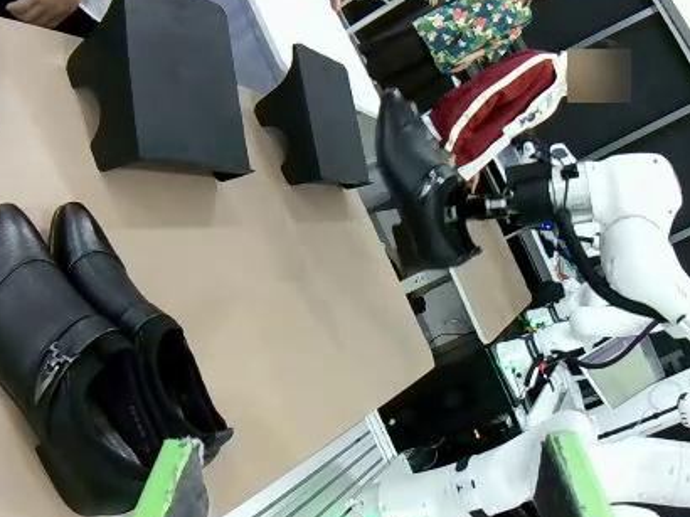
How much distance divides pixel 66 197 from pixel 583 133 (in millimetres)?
4619

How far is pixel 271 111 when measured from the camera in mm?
1042

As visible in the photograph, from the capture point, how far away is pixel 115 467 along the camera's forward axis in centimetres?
40.2

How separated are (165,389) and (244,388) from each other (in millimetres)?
211

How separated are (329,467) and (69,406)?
2.198 feet

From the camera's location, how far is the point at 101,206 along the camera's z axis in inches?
24.41

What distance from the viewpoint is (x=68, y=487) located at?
1.340 ft

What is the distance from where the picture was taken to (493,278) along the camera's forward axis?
7.948 ft

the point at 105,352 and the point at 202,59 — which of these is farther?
the point at 202,59

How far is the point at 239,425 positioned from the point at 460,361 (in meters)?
1.557

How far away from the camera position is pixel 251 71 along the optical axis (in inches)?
50.60

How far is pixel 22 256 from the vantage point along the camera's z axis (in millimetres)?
454

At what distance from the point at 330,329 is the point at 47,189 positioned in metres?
0.489

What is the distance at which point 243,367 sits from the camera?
0.706 meters

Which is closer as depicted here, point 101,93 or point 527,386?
point 101,93

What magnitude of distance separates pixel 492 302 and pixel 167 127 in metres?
1.820

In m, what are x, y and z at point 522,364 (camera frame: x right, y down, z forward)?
(0.641, 0.382, 2.121)

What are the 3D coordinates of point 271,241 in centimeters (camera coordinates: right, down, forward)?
(-10.8, -2.5, 89.4)

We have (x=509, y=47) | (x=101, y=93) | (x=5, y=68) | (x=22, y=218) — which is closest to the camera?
(x=22, y=218)

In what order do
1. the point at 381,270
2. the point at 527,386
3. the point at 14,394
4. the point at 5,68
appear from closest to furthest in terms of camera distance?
the point at 14,394, the point at 5,68, the point at 381,270, the point at 527,386

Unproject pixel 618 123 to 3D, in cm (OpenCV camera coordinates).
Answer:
(214.3, -108.2, 441.1)

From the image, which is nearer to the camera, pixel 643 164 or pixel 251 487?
pixel 251 487

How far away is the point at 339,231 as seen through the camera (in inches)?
43.71
